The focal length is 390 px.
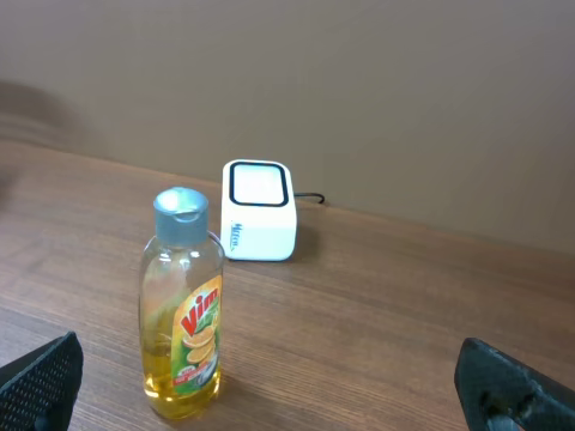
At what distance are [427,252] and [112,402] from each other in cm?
42.0

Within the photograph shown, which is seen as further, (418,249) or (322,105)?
(322,105)

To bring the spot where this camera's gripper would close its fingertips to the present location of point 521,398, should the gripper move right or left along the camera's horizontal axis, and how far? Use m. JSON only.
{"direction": "right", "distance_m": 0.048}

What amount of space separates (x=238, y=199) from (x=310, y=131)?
202mm

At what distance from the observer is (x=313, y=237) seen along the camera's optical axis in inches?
21.25

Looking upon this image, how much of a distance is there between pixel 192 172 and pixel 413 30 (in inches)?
16.35

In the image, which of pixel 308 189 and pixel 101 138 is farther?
pixel 101 138

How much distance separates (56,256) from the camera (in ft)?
1.41

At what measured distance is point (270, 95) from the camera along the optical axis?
59.8cm

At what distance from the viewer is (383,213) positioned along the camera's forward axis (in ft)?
2.06

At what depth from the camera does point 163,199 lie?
22.0 cm

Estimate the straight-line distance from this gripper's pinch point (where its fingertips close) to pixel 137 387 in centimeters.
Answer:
24.6

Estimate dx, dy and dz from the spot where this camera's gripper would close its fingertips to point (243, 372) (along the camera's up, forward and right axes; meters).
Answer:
(-0.095, 0.223, -0.031)

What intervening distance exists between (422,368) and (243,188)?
0.28 metres

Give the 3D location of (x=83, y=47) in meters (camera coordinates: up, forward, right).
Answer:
(0.288, 0.644, -0.350)

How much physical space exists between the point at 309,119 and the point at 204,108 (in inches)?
6.97

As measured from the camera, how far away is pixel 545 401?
0.07 meters

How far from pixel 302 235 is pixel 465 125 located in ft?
0.89

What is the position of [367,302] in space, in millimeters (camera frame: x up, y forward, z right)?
(-93, 422, 85)

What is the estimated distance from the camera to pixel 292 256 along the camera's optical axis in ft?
1.60

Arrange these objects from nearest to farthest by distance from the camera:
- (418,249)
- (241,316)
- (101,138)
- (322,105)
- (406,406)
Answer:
(406,406), (241,316), (418,249), (322,105), (101,138)

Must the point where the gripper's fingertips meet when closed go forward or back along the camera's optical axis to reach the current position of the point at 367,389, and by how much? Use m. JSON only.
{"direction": "forward", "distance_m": 0.224}

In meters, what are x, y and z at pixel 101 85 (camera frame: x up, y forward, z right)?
(0.229, 0.666, -0.328)

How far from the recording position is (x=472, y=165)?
56.5 cm

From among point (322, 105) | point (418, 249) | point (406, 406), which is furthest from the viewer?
point (322, 105)

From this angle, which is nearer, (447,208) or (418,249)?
(418,249)

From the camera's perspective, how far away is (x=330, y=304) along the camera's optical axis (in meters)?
0.41
